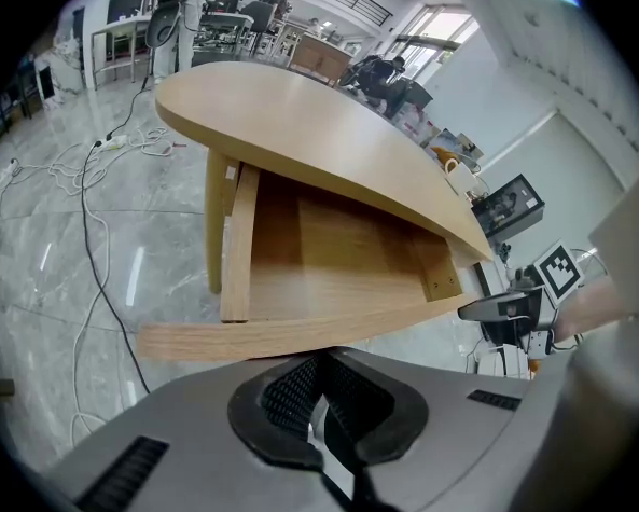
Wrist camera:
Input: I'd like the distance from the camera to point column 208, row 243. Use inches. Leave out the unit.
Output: 11.1
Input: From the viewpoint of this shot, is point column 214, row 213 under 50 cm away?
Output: Yes.
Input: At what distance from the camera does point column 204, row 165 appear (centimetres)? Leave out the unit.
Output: 63.4
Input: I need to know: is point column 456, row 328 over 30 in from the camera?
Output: Yes.
